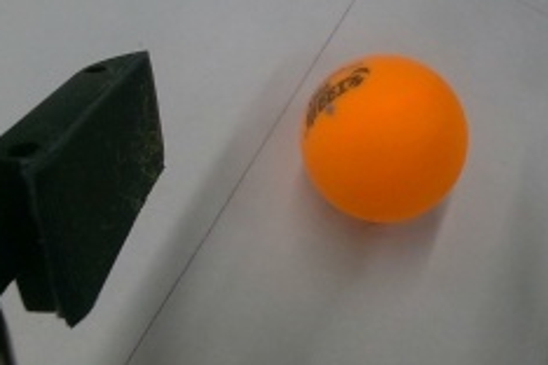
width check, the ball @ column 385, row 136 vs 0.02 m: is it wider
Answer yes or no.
yes

